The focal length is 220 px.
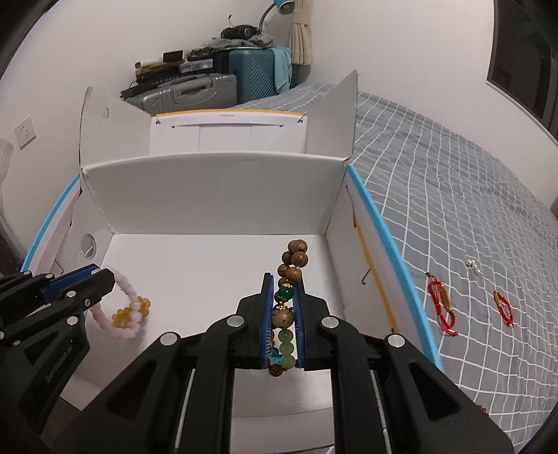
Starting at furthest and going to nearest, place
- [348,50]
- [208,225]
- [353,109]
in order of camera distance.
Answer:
1. [348,50]
2. [208,225]
3. [353,109]

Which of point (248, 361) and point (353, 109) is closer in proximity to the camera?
point (248, 361)

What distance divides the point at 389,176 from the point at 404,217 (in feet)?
0.543

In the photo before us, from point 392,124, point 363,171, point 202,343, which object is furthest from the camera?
point 392,124

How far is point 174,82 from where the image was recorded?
1.901ft

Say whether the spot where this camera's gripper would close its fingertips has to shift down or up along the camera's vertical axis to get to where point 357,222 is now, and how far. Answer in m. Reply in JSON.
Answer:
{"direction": "up", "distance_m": 0.042}

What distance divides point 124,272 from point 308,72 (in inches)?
51.51

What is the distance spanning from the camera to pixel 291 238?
29.2cm

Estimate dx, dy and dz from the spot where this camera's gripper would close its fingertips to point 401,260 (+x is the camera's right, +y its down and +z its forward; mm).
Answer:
(81, -14, 7)

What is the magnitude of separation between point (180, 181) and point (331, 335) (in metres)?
0.218

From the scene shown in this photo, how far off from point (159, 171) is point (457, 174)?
0.856m

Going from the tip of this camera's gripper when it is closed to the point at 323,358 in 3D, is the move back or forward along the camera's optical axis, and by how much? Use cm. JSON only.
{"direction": "back", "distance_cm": 6.4}

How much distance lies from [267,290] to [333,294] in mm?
159

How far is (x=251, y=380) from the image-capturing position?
16.7 cm

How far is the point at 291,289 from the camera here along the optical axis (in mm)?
107

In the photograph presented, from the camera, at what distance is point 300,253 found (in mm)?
108

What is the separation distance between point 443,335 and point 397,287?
181mm

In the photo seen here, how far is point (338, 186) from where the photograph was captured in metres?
0.241

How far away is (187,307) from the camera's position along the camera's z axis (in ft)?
0.687

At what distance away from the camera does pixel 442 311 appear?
0.220m

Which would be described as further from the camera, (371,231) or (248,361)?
(371,231)

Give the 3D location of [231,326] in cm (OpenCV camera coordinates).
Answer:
(-2.1, 3.8, 7.4)

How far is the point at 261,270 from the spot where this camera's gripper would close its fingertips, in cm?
12.9

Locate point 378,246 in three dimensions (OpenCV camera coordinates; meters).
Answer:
(0.074, 0.014, 0.159)

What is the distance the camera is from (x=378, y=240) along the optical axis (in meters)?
0.159

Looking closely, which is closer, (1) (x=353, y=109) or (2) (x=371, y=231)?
(2) (x=371, y=231)

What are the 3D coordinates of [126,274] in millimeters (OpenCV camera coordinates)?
(-207, 61, 220)
